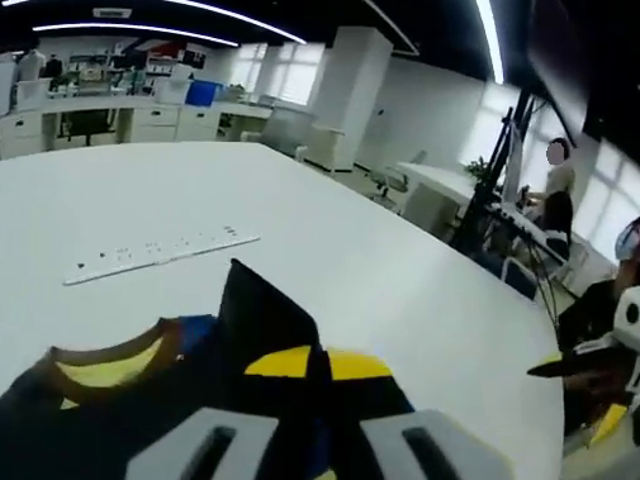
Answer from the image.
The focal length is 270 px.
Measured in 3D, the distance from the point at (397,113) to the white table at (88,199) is 5.12 meters.
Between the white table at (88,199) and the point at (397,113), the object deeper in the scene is the point at (397,113).
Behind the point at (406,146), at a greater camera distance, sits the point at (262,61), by 0.86 meters.
